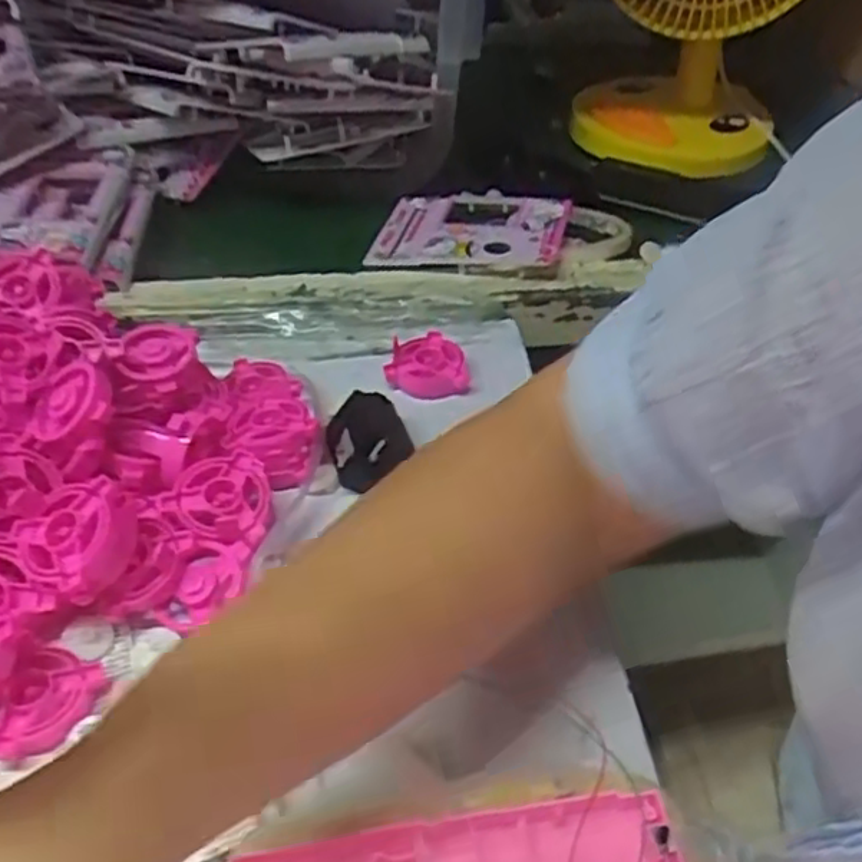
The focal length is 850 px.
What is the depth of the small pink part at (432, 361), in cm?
57.0
